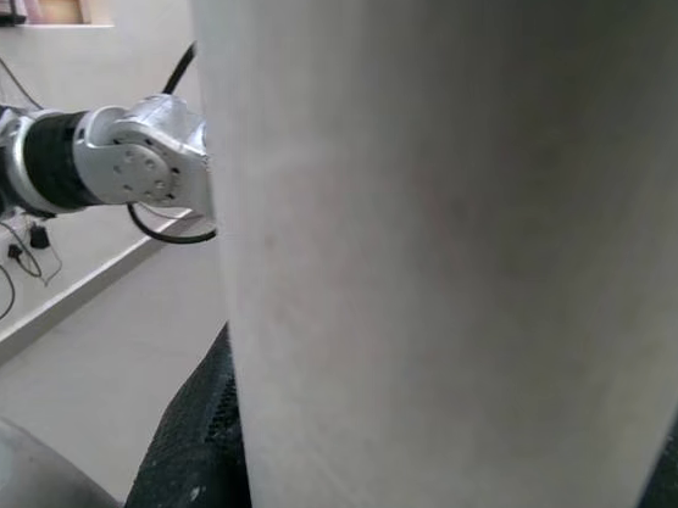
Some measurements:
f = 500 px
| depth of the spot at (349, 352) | 5.3 cm |
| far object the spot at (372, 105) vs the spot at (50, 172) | the spot at (50, 172) |
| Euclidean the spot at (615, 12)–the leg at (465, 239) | 2.1 cm |
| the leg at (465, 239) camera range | 4.5 cm |
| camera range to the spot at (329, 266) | 5.0 cm |
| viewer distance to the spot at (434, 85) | 4.1 cm |
